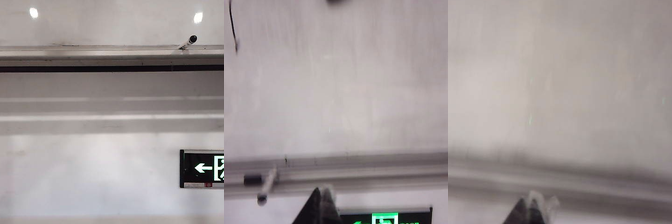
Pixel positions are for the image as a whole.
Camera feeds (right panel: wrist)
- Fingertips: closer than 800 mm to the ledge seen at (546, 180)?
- Yes.
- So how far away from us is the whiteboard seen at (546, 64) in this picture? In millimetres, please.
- 391 mm.
